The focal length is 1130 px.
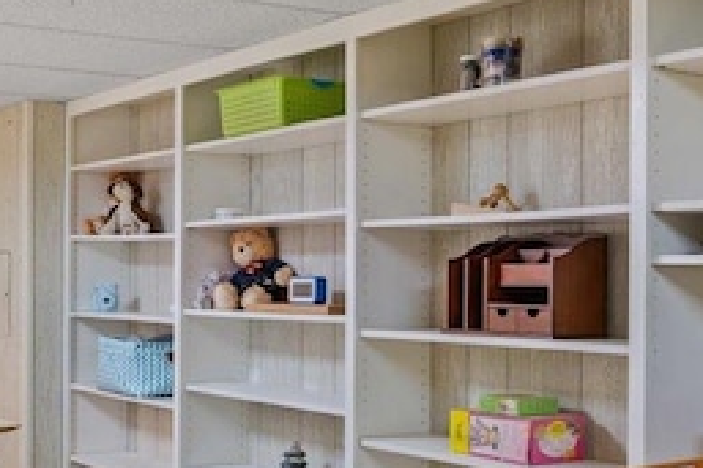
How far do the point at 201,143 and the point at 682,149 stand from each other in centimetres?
212

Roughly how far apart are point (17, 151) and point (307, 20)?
2.13 meters

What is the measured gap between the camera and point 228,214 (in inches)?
172

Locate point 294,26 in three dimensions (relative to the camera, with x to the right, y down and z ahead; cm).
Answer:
(-20, -69, 379)

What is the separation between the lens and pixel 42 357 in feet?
16.8

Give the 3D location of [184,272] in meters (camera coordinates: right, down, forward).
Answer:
(-0.67, 0.15, 4.46)

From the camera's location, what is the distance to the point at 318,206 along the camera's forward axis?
4.24 meters

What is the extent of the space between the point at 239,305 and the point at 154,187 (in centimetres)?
114

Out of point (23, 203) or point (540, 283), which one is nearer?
point (540, 283)

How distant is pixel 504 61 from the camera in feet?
10.6

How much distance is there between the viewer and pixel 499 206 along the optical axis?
330 cm

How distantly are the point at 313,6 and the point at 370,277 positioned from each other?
854mm

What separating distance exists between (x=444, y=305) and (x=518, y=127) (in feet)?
2.00

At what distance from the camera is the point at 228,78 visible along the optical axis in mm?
4542

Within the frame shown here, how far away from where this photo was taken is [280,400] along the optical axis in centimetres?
393

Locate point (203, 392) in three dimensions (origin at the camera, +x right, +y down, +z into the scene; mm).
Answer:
(-572, 613, 4306)

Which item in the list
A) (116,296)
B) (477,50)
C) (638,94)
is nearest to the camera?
(638,94)

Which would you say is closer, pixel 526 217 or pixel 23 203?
pixel 526 217

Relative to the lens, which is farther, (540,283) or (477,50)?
(477,50)

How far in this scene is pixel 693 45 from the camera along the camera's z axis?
2.88m

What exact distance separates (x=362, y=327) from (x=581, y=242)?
2.49ft

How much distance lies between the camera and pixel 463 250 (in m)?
3.62

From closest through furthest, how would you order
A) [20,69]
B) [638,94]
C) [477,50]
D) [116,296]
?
[638,94], [477,50], [20,69], [116,296]
